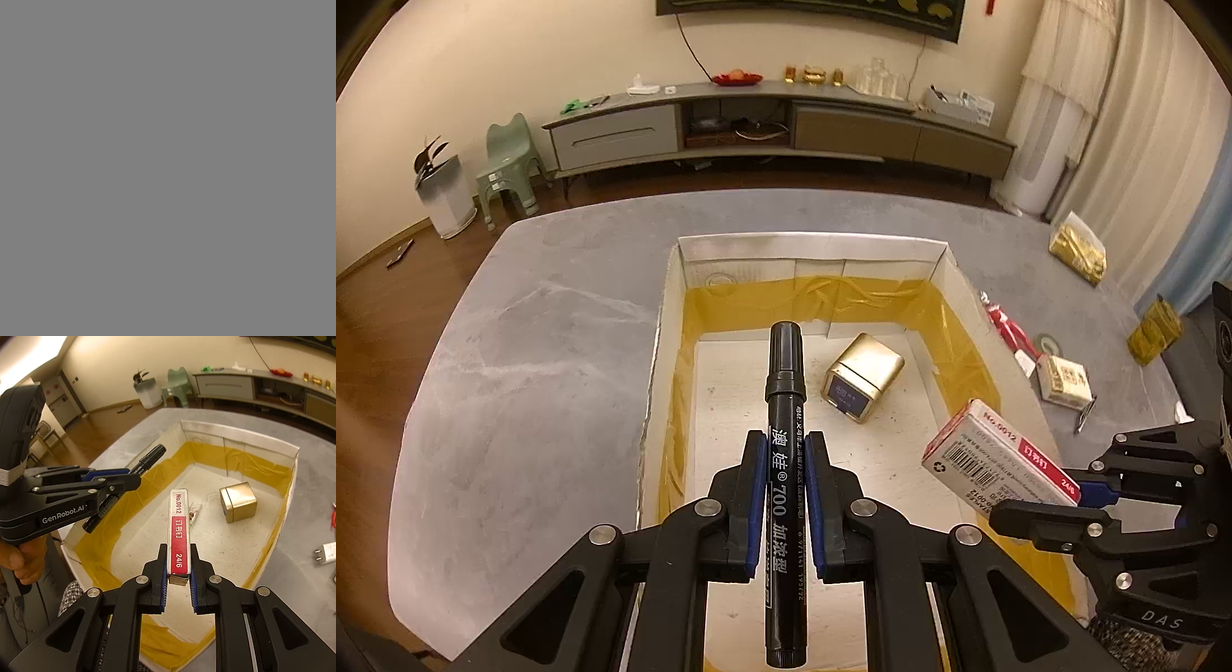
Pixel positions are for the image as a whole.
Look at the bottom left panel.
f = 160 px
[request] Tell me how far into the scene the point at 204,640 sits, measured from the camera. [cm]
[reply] 15.8 centimeters
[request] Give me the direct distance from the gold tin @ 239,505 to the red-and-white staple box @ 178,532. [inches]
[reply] 6.2 inches
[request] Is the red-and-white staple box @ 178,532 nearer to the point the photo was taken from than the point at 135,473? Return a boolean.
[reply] true
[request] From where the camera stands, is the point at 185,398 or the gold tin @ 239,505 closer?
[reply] the gold tin @ 239,505
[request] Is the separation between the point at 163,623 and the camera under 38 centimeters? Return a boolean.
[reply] true
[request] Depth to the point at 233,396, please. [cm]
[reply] 119.0 centimeters
